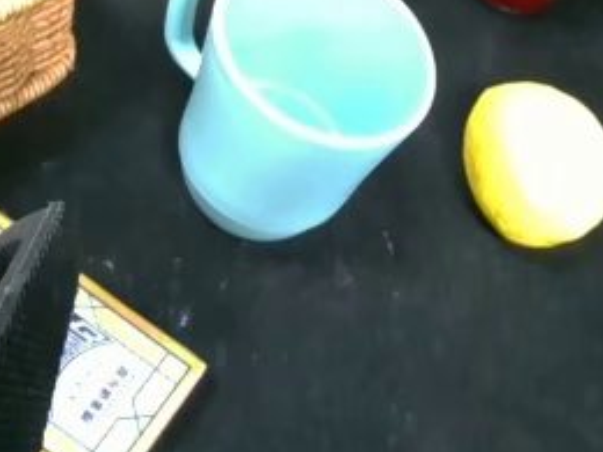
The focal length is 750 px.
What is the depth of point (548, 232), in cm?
33.6
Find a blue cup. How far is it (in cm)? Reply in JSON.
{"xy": [309, 68], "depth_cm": 30.4}
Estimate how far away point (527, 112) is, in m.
0.33
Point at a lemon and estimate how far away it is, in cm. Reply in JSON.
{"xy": [541, 156], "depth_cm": 32.9}
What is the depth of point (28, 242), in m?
0.11
